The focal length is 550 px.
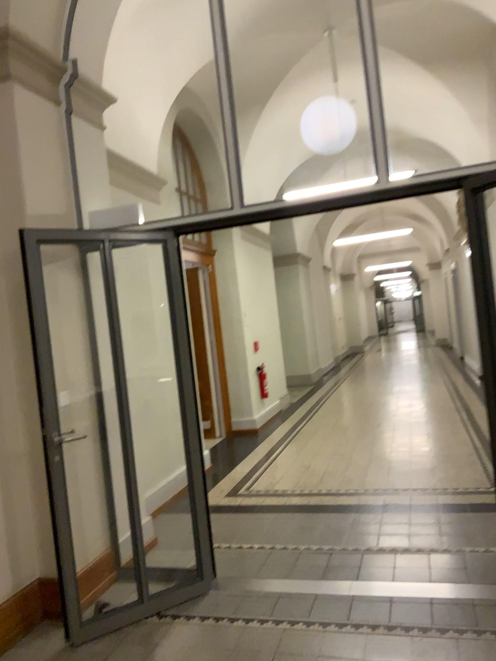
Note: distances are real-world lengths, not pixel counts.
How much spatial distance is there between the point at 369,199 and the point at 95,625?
2677 millimetres

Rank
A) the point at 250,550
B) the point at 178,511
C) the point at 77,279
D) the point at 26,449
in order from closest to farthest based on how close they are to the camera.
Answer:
the point at 26,449, the point at 77,279, the point at 250,550, the point at 178,511

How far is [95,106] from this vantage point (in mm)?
3836

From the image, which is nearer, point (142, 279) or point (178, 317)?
point (178, 317)

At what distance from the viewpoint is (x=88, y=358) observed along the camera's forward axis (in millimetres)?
3408

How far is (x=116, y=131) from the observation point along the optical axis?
4.66 metres

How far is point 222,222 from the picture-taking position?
10.1ft

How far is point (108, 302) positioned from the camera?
3.02 meters

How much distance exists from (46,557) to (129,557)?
1.85 ft

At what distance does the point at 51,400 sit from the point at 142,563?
3.61 ft

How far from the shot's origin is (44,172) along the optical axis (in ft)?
10.7

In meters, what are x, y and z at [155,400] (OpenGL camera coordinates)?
(-0.79, -0.67, -4.77)

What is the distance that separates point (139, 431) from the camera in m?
4.57

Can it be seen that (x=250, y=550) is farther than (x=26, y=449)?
Yes

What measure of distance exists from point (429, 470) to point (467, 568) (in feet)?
5.79

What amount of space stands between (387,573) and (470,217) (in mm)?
2006

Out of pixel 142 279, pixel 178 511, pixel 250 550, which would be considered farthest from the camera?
pixel 178 511

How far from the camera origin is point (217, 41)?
320 centimetres

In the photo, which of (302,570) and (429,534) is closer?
(302,570)

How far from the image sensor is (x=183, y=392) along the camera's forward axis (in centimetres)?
325

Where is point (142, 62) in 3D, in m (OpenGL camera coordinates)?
(-0.94, 2.34, -4.94)

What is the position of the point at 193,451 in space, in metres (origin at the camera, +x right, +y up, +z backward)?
(-0.31, -0.76, -3.24)

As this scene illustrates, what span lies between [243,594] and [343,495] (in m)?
1.67
